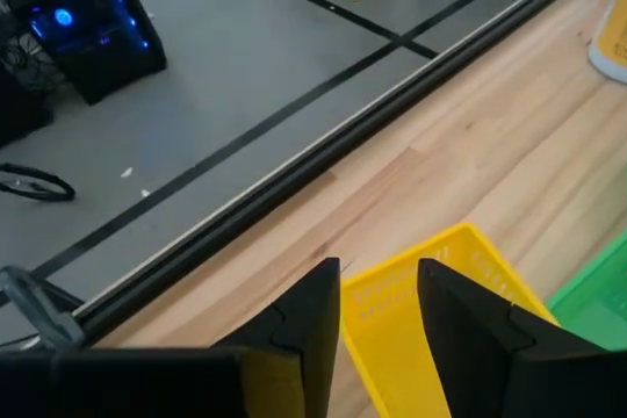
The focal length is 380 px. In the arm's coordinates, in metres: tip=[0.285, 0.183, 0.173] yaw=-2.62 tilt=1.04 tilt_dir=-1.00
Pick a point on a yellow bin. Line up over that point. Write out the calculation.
Yellow bin: at (398, 337)
Spot straight below the gripper: (386, 413)
Gap right in the picture ≈ 0.012 m
Gap up in the picture ≈ 0.049 m
Picture right, in the arm's axes = (cos(yaw), sin(yaw)) = (cos(-2.62), sin(-2.62)) = (-0.867, -0.498)
Picture up, in the arm's axes = (-sin(yaw), cos(yaw)) = (0.498, -0.867)
Move = gap right × picture right + gap up × picture up = 0.012 × (-0.867, -0.498) + 0.049 × (0.498, -0.867) = (0.014, -0.048) m
Goal = tip + move = (0.285, 0.183) + (0.014, -0.048) = (0.299, 0.135) m
Distance to move = √(0.014² + (-0.048)²) = 0.050 m
Lined up already (within 0.02 m)? 0.050 ≥ 0.02, so no
